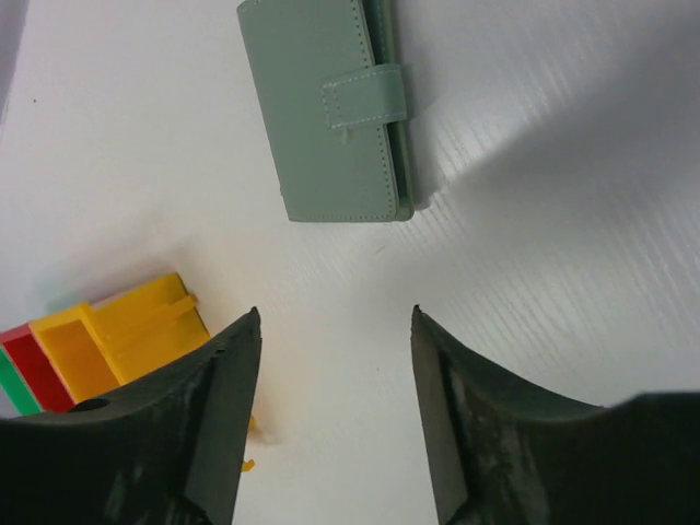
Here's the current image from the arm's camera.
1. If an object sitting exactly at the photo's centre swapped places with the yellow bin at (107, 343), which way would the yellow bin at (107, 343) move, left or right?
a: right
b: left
a
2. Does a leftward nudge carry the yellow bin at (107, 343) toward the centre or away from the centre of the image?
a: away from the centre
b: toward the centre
a
